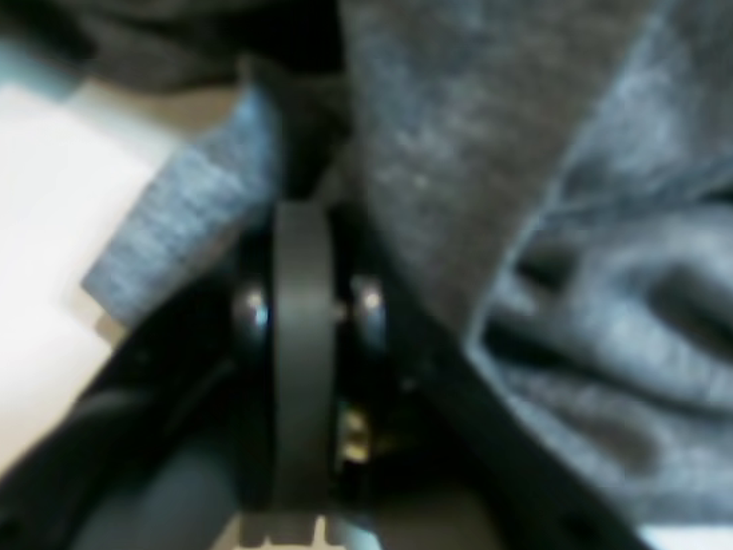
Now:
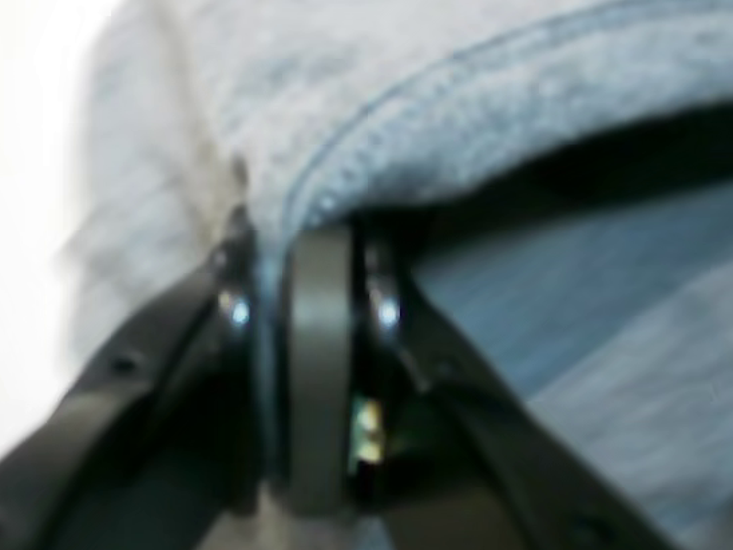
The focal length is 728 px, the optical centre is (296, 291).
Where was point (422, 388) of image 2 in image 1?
on the gripper
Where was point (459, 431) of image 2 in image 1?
on the gripper
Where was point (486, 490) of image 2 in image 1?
on the gripper
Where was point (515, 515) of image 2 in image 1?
on the gripper
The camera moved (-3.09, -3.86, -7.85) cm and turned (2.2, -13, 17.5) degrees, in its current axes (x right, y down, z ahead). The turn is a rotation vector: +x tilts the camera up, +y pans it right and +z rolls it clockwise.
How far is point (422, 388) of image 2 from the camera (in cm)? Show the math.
In image 1: it moves with the camera, so can't triangulate
Estimated depth ≈ 8.2 cm
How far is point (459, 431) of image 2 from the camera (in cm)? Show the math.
In image 1: it moves with the camera, so can't triangulate
Estimated depth ≈ 7.5 cm
